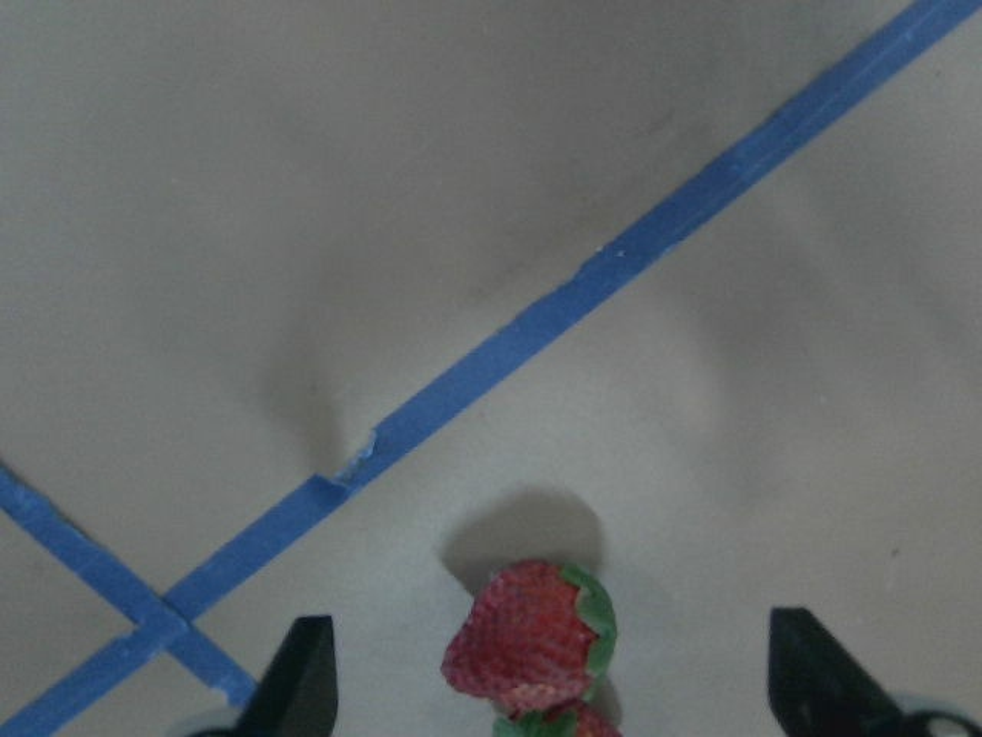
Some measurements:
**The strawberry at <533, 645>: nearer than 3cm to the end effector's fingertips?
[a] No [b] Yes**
b

